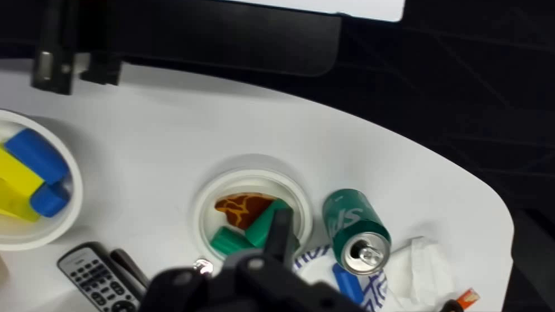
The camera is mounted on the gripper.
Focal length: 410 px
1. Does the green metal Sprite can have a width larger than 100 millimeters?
no
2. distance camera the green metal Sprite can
438 millimeters
